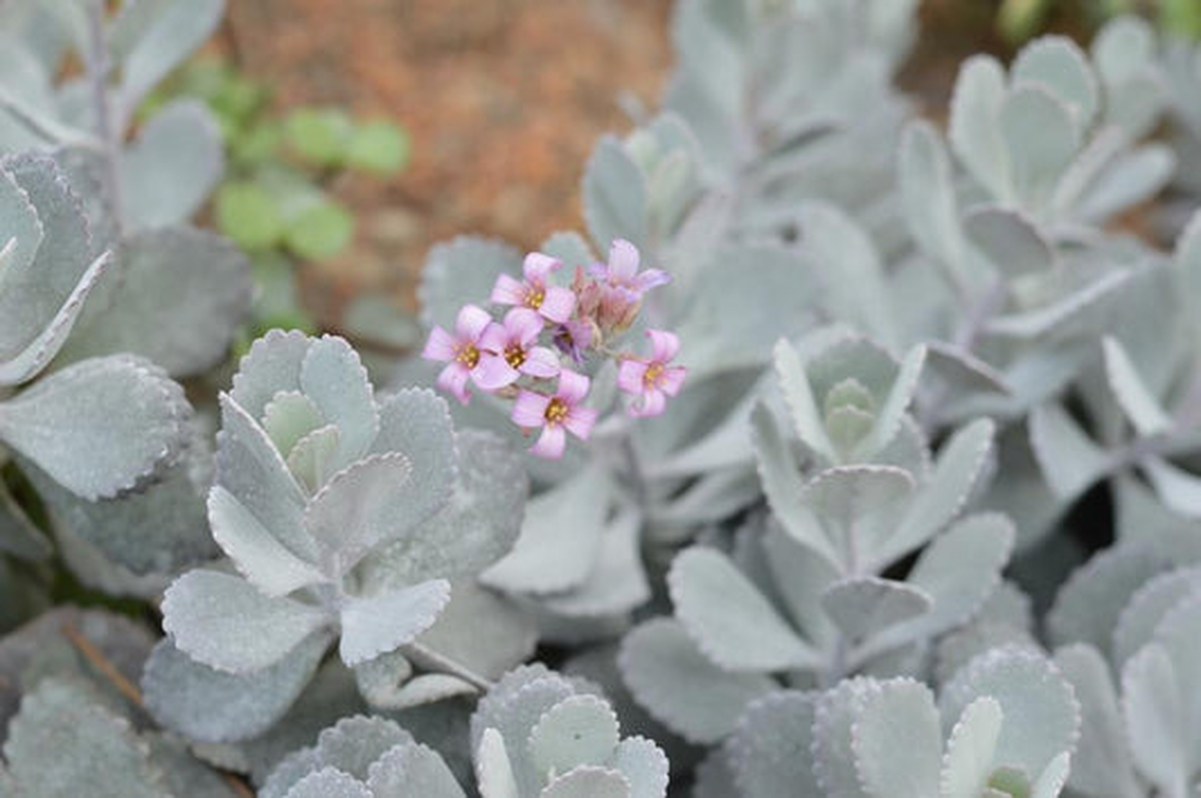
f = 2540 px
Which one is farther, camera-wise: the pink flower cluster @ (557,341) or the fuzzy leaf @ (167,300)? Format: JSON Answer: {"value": "fuzzy leaf"}
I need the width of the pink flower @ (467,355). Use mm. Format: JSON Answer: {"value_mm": 13}
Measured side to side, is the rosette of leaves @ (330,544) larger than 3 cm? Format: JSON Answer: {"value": true}
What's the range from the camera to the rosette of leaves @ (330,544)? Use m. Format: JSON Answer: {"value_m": 0.424}
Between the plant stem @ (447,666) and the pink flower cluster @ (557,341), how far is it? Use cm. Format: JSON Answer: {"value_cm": 6.2}
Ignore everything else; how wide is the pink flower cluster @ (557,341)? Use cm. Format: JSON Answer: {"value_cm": 4.1}
